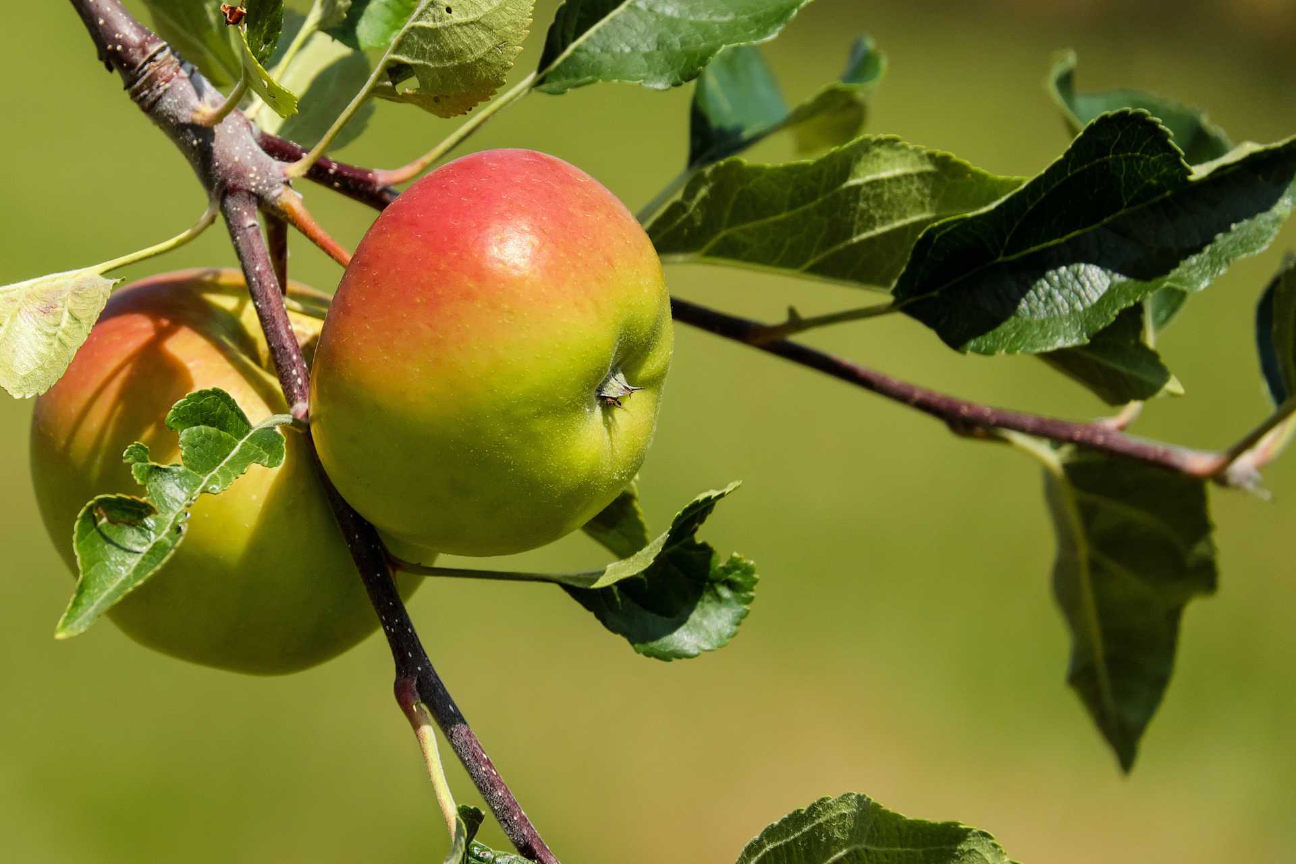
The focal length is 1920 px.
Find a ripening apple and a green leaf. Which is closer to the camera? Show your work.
Ripening apple: at (494, 356), depth ≈ 29.7 cm
Green leaf: at (825, 210), depth ≈ 37.9 cm
Compare the depths: 29.7 < 37.9
Closer to the camera: ripening apple
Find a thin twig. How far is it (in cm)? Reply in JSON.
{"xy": [964, 412], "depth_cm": 40.4}
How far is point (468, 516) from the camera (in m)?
0.302
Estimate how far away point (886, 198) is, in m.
0.374
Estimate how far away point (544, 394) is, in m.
0.301
